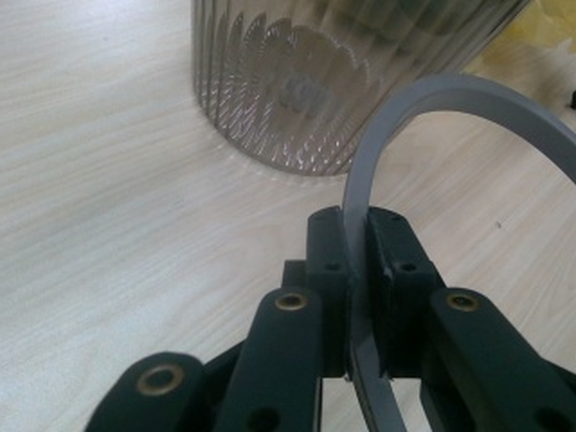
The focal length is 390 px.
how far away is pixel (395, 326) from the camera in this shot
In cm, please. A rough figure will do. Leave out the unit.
8

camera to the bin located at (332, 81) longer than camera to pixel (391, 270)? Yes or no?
yes

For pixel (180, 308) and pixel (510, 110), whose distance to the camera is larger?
pixel (180, 308)

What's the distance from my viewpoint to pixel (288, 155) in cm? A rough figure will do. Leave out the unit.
26

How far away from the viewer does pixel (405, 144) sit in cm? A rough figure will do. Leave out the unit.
33

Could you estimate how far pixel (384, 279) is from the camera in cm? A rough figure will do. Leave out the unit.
8

